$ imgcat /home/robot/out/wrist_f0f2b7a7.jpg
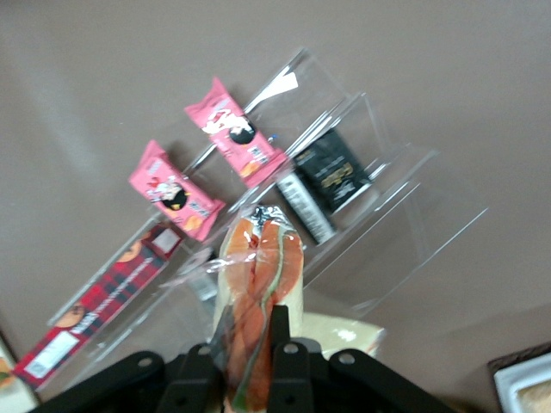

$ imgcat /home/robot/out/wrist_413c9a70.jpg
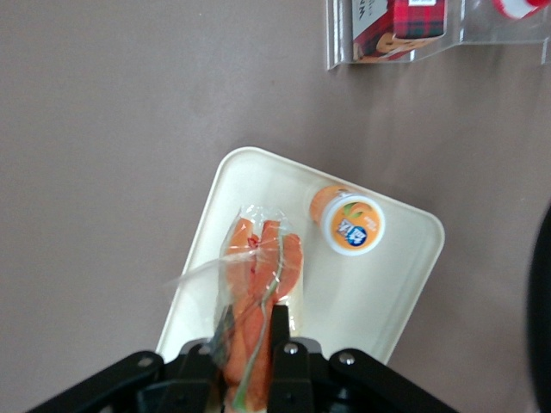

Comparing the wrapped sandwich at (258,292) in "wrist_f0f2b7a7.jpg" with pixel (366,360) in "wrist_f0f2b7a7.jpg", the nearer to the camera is pixel (366,360) in "wrist_f0f2b7a7.jpg".
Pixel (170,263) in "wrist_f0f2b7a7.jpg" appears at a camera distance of 465 mm.
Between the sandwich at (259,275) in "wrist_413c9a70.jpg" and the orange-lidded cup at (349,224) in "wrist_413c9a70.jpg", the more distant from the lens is the orange-lidded cup.
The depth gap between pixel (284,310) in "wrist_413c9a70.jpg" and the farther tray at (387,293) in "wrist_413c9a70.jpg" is 250 mm.
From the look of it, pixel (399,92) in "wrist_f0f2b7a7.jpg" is 427 mm from the camera.
